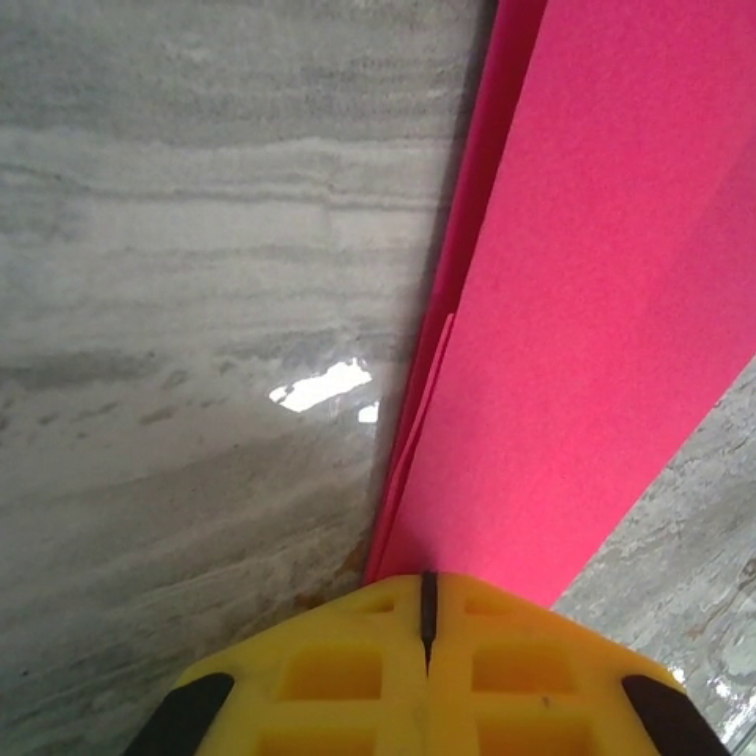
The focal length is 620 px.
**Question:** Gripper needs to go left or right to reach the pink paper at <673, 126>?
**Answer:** right

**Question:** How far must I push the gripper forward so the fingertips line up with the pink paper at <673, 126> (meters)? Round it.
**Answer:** 0.03

